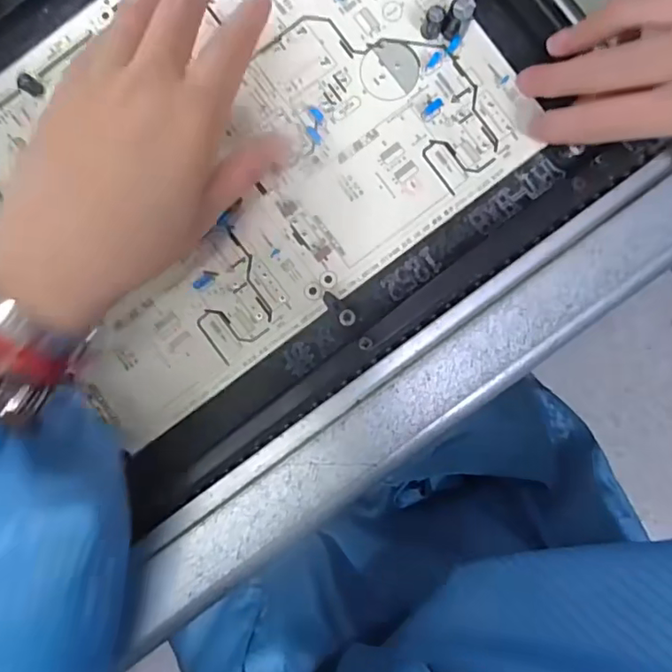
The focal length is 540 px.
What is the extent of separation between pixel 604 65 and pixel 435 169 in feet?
0.276

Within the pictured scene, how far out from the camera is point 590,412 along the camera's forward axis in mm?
1055

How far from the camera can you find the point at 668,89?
20.6 centimetres

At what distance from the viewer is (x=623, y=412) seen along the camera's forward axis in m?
1.068

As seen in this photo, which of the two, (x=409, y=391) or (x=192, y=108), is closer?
(x=192, y=108)

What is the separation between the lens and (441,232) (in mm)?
273

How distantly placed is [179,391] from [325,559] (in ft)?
0.634

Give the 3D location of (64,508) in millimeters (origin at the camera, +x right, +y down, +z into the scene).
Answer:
(-88, 55, 178)

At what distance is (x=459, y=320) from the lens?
0.268m

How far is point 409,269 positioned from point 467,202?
0.045m

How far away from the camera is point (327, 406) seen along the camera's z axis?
0.274 meters

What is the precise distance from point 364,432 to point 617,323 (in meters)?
0.931

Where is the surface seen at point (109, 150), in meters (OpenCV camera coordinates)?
(-0.076, -0.062, 0.174)

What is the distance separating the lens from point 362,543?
0.398 meters

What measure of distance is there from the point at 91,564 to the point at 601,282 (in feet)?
0.817

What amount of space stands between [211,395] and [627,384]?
995mm

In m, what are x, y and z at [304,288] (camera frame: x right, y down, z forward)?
(-0.016, -0.025, 0.274)

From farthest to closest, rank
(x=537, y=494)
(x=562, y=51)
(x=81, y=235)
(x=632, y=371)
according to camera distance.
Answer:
1. (x=632, y=371)
2. (x=537, y=494)
3. (x=562, y=51)
4. (x=81, y=235)

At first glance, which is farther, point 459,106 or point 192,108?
point 459,106

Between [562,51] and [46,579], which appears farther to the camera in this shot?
[562,51]

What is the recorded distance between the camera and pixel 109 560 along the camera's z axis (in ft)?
0.696

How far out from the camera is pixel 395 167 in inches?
10.64

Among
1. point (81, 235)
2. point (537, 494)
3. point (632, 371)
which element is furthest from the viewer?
point (632, 371)
